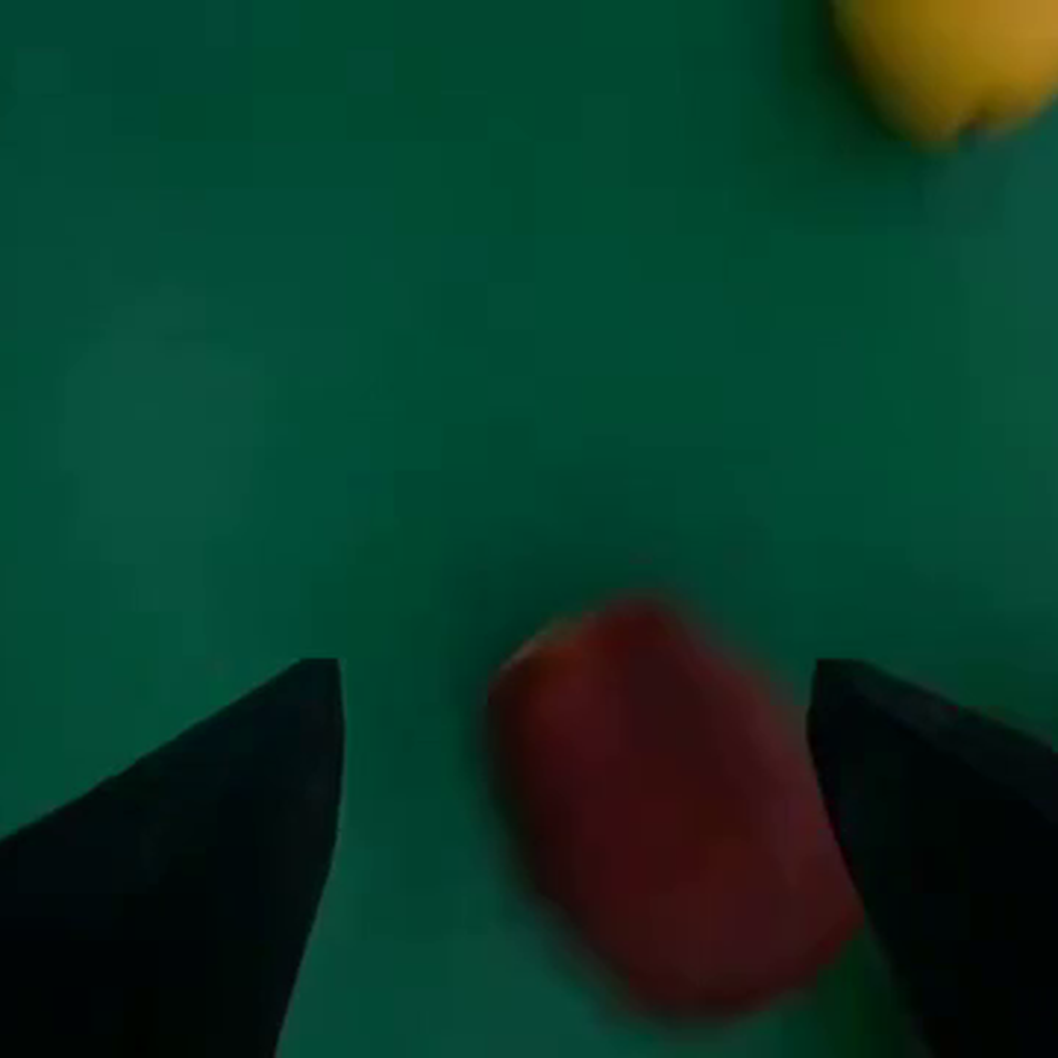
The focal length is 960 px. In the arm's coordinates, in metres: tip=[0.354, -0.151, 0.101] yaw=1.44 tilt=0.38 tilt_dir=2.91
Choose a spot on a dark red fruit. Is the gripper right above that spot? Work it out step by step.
Dark red fruit: at (680, 800)
Spot straight below the gripper: (525, 629)
Offset right in the image ≈ 0.025 m
Offset up in the image ≈ -0.027 m
Image right, in the arm's axes = (cos(yaw), sin(yaw)) = (cos(1.44), sin(1.44)) = (0.130, 0.991)
Image up, in the arm's axes = (-sin(yaw), cos(yaw)) = (-0.991, 0.130)
Move = offset right × image right + offset up × image up = 0.025 × (0.130, 0.991) + (-0.027) × (-0.991, 0.130) = (0.030, 0.021) m
New position = tip + move = (0.354, -0.151) + (0.030, 0.021) = (0.384, -0.130) m
Length of the move = √(0.030² + 0.021²) = 0.037 m
Lined up (within 0.02 m)? 0.037 ≥ 0.02, so no
